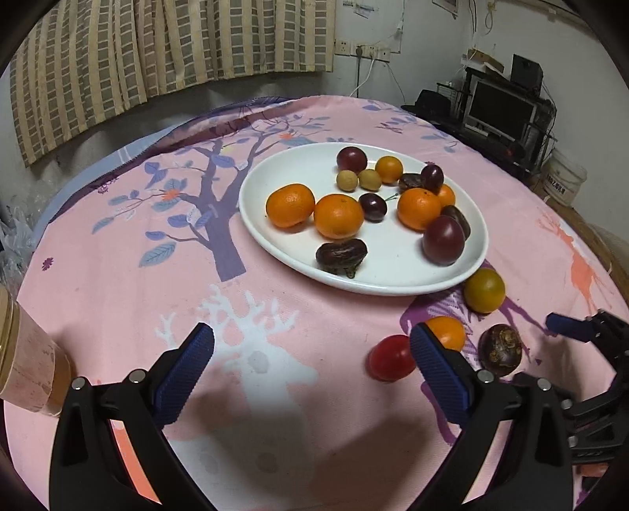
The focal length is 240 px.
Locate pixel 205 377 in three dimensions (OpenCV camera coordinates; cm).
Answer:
(-6.9, 7.7, 13.3)

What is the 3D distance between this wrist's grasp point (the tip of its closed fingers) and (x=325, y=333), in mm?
35

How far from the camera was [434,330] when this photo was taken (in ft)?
0.433

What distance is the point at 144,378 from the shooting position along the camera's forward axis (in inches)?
2.40

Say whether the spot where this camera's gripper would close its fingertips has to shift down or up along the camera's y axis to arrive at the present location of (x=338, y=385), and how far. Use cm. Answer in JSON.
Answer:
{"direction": "down", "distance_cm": 4.4}

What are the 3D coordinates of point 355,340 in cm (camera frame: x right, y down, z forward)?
(3.0, 5.6, 15.5)

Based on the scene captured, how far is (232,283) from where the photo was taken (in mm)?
185

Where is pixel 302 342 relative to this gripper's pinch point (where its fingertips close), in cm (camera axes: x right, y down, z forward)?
(-0.6, 2.2, 2.5)

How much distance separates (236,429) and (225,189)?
10.10 inches

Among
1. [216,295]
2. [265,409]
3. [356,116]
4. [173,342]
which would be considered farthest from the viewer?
[356,116]

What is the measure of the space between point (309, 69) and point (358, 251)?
3.143 ft

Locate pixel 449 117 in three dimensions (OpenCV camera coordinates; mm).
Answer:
(746, -763, 989)

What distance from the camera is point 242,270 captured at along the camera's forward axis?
0.194m

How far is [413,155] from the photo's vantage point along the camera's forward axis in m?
0.377

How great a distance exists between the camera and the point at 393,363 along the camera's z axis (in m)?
0.125

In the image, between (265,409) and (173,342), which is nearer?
(265,409)

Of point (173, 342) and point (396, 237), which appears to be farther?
point (396, 237)

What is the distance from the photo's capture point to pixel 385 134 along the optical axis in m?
0.448

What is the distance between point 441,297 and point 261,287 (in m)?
0.147

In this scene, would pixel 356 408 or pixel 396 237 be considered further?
pixel 396 237

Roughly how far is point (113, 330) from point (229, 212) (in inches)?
6.51

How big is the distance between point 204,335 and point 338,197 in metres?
0.150

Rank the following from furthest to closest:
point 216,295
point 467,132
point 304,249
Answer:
point 467,132, point 304,249, point 216,295

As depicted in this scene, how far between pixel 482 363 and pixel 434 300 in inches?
2.64

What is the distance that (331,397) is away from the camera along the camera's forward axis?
5.11 inches

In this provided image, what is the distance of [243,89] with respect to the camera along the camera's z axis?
0.808 m

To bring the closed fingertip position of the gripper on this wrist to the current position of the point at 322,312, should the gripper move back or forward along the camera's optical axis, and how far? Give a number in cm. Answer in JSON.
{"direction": "forward", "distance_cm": 3.8}
